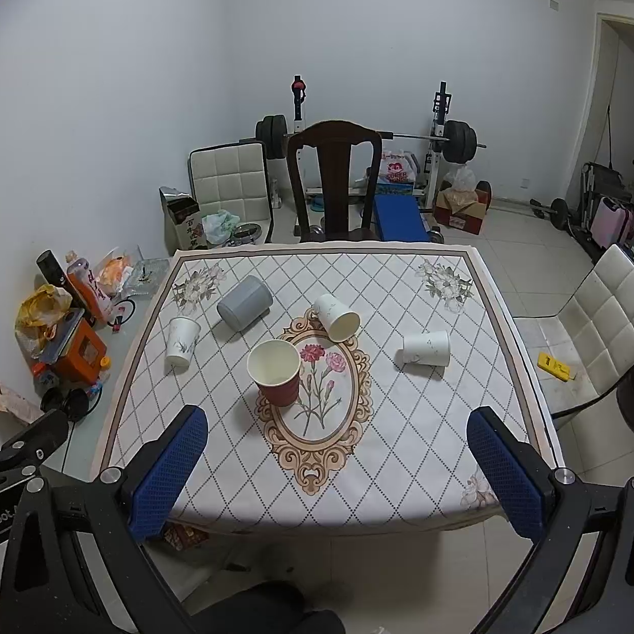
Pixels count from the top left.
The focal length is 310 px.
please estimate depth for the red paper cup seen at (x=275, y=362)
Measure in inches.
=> 19.6 inches
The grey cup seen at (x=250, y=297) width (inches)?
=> 4.5 inches
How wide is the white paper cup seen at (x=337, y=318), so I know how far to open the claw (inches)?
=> 2.4 inches
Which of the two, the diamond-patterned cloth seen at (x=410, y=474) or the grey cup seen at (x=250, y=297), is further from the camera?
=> the grey cup
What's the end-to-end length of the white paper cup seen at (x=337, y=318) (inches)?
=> 4.1 inches
